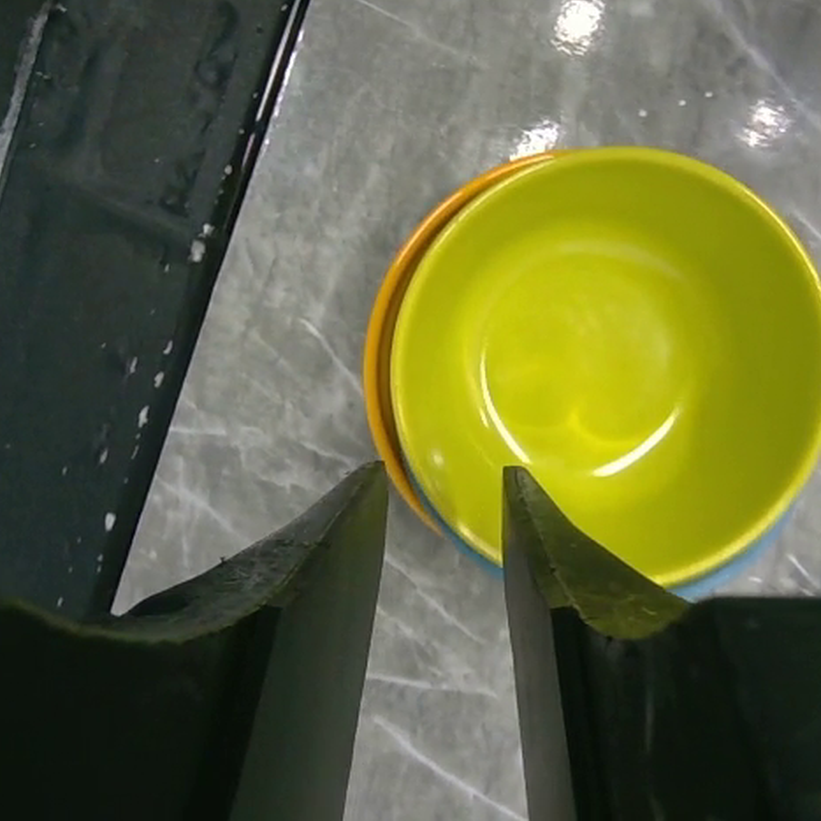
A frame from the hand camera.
axial distance tip to the lime green bowl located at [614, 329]	2.8 inches
the lime green bowl left or right of hand	right
